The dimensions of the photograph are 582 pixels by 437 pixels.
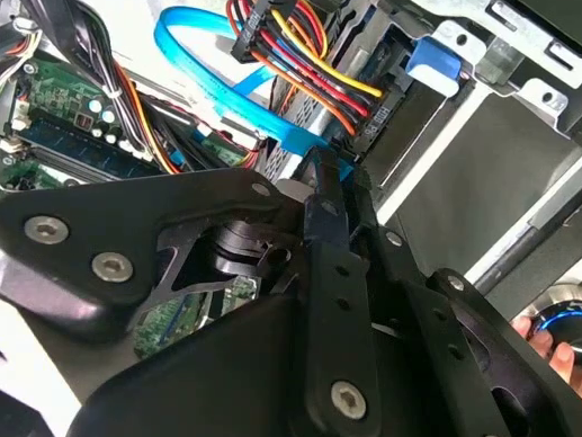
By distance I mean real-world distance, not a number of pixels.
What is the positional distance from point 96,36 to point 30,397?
19.3cm

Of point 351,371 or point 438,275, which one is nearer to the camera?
point 351,371

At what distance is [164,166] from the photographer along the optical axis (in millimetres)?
264

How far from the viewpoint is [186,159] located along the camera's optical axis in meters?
0.254

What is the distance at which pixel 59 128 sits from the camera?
292 millimetres

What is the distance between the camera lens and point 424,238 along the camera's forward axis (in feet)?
0.831

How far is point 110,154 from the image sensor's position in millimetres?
296

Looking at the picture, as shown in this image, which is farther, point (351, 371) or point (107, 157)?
point (107, 157)

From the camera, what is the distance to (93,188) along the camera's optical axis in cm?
8.3

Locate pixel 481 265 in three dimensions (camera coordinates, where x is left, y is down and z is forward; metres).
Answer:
(-0.073, 0.018, 0.169)

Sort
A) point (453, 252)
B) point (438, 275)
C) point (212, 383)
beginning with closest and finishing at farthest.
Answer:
point (212, 383)
point (438, 275)
point (453, 252)

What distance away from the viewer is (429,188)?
26.9 cm

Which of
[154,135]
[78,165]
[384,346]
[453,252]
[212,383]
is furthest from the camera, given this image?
[78,165]

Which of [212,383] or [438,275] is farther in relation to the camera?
[438,275]

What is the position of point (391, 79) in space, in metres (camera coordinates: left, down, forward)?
(-0.033, -0.046, 0.145)

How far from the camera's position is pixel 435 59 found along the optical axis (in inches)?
5.33

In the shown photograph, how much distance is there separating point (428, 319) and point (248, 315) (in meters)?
0.037

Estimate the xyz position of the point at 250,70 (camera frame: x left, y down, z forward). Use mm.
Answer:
(27, -98, 295)

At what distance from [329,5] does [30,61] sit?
0.238 meters

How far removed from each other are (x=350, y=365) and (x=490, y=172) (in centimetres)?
17.8

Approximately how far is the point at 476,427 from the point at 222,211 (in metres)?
0.063

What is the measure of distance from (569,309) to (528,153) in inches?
10.71

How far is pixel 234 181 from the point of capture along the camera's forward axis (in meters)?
0.108
